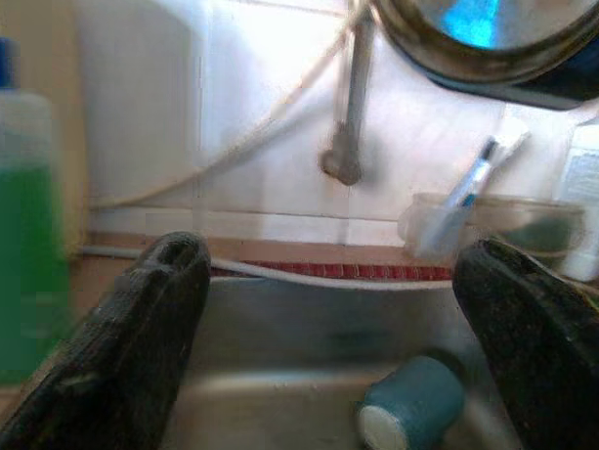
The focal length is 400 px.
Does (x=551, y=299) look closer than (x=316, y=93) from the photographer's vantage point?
Yes

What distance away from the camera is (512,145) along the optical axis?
0.427 m

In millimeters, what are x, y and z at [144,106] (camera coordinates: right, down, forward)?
(-166, -127, 425)

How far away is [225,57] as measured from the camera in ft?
1.385

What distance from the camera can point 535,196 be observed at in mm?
520

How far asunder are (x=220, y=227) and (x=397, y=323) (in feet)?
0.785

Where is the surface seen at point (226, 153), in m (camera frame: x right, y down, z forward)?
(-0.083, -0.082, 0.451)

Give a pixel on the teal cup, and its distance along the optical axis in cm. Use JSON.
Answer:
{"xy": [410, 404], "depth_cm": 37.3}

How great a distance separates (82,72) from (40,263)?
0.263 m

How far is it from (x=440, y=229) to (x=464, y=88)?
0.544 ft

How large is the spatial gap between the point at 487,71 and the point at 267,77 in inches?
9.30

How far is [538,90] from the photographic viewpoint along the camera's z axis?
0.454m

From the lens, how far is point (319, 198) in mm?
490

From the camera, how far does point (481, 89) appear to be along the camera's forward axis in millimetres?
450

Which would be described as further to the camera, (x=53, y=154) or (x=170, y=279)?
(x=53, y=154)

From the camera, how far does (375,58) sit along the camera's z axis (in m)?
0.444

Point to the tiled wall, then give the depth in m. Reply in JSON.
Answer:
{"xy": [263, 103], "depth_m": 0.442}

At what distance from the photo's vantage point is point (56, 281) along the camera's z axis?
0.236 metres

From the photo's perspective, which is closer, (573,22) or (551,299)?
(551,299)
